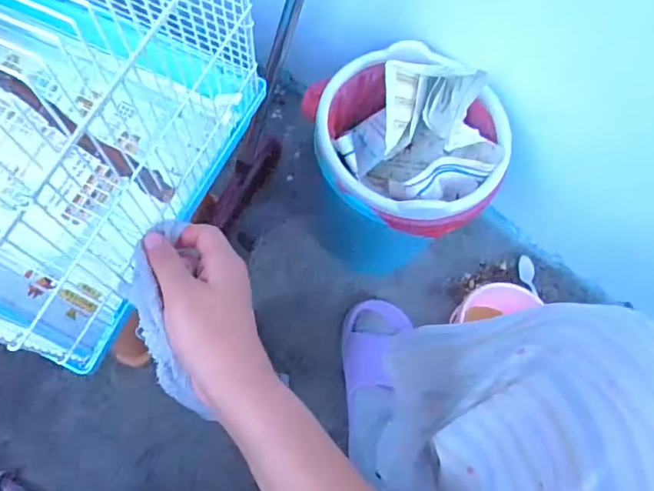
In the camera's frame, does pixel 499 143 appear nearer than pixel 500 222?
Yes

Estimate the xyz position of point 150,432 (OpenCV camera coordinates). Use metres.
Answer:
(-0.248, 0.263, 0.701)

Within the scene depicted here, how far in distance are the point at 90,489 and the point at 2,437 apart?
0.138 m

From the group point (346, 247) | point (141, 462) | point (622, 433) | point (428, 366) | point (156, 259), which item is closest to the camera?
point (622, 433)

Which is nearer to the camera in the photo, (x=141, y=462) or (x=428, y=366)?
(x=428, y=366)

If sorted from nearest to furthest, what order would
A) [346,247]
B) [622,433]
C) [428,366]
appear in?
[622,433], [428,366], [346,247]

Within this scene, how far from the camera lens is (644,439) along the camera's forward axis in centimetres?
26.8

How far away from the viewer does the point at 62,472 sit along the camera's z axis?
2.191 ft

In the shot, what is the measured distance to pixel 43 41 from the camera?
1.571 feet

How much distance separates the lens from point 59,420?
0.692 m

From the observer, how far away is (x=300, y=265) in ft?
2.623

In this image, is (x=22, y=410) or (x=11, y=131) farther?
(x=22, y=410)

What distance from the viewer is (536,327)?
333 mm

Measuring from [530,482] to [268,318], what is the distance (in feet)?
1.705

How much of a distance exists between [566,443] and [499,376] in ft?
0.209

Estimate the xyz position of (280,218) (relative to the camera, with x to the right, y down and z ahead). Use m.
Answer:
(-0.078, -0.044, 0.846)

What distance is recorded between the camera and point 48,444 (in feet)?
2.214

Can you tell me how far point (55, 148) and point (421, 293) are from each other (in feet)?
1.824

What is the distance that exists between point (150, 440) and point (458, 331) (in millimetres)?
475

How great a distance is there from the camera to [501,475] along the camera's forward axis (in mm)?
310

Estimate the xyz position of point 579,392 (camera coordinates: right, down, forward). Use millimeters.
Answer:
(138, 81, 287)

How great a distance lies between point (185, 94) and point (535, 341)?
39.5 cm

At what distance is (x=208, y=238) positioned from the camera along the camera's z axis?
36.9 cm
